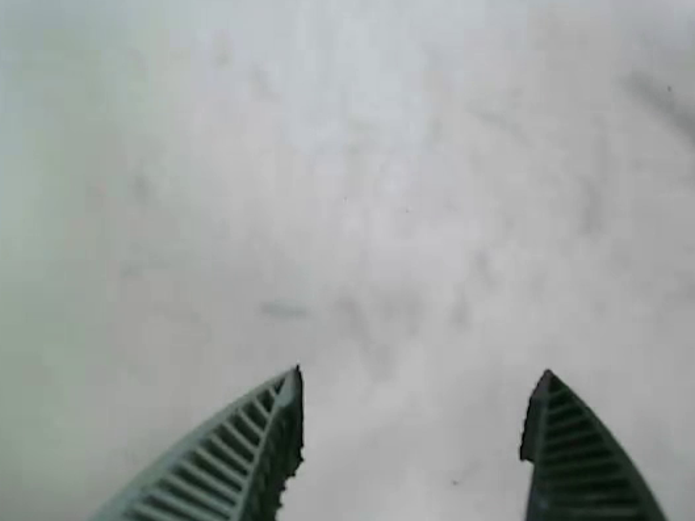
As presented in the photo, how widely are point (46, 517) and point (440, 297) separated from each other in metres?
0.12

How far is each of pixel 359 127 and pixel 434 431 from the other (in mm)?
85

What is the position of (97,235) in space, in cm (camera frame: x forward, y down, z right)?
(16.7, -0.7, -7.0)

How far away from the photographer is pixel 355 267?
0.531 ft

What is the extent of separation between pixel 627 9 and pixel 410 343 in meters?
0.10

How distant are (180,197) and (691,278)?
0.14 m

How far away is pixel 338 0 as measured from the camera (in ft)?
0.56

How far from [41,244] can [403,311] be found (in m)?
0.10

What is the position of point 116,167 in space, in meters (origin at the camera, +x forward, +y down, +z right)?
(0.169, -0.026, -0.066)

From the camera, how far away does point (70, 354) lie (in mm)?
164

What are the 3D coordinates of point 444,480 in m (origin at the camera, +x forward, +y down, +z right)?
(0.154, 0.058, 0.026)

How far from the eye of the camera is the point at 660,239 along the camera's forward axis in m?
0.15

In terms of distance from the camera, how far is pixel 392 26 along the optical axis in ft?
0.55

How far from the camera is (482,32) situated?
164mm

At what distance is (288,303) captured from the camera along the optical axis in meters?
0.16

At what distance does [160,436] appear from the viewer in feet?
0.53

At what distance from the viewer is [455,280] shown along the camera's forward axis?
0.521 feet

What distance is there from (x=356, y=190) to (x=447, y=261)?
31mm
